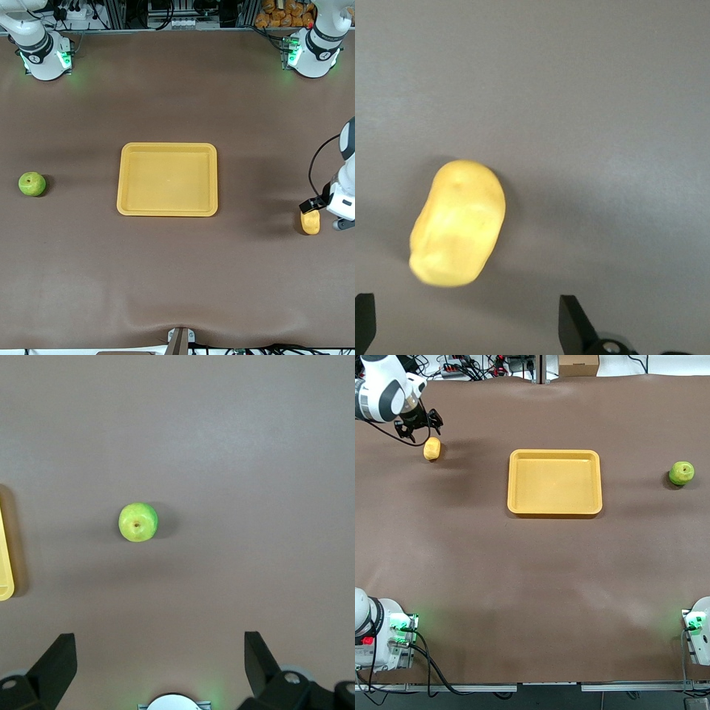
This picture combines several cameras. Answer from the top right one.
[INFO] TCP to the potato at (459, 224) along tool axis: 0.040 meters
